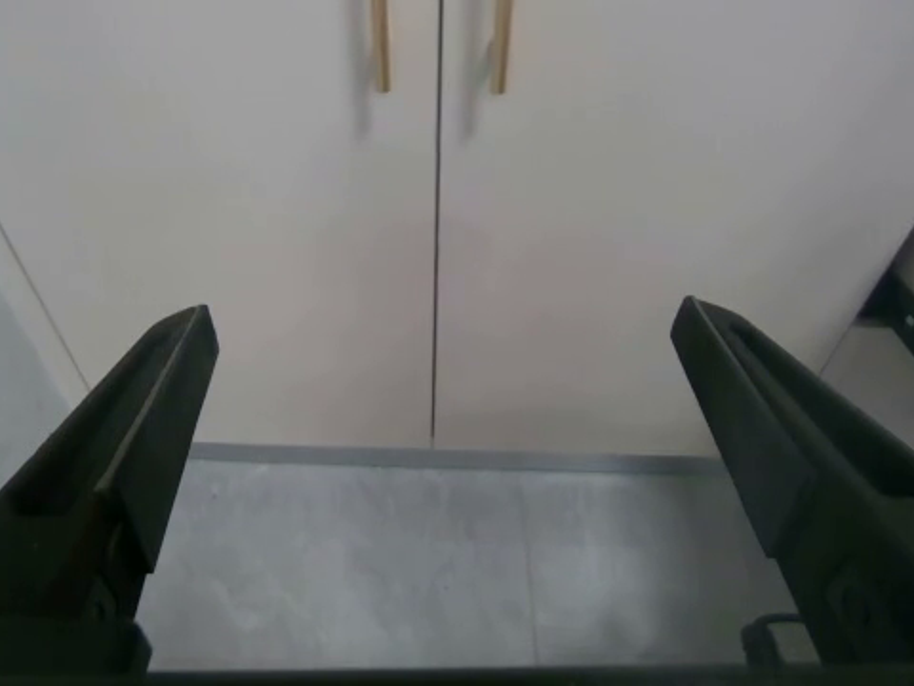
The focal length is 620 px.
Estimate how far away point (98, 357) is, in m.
0.658
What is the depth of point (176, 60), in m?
0.431
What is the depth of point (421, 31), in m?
0.406
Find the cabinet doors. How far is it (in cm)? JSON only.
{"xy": [652, 172], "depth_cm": 46.6}
